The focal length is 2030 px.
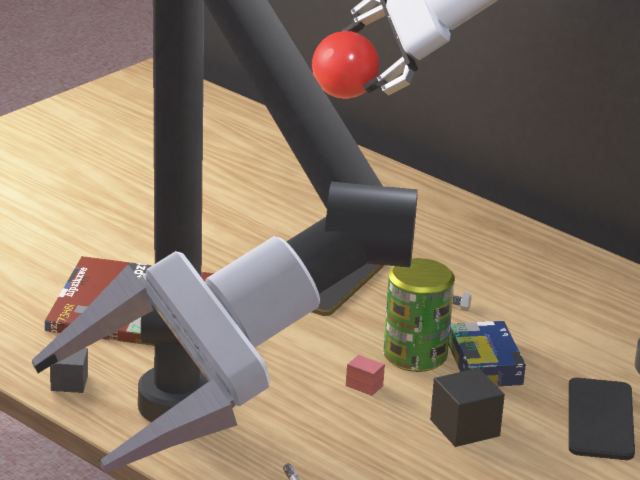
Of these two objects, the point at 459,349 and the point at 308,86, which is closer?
the point at 308,86

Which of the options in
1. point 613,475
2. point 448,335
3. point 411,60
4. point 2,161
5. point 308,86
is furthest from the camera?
point 2,161

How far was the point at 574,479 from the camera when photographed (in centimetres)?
211.6

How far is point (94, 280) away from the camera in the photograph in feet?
7.870

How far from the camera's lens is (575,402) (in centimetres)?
222.9

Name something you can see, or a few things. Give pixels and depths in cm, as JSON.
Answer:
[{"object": "can", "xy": [418, 315], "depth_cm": 224.3}, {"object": "block", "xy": [365, 375], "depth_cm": 222.8}]

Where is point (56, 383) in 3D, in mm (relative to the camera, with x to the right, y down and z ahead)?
(-287, 156, 2208)

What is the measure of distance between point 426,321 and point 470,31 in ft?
1.760

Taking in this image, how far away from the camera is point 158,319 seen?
6.916 feet

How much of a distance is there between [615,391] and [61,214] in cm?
75.5

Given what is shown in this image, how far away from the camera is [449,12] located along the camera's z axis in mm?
2434

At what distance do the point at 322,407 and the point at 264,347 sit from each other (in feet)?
0.445

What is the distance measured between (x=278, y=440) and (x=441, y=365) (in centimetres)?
24.4

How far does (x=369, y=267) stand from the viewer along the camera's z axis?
97.22 inches

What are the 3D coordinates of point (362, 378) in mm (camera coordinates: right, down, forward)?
(47, 153, 2232)

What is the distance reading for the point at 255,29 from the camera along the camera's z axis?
173.7 cm

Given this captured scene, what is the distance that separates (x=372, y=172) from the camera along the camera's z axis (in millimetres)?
1635
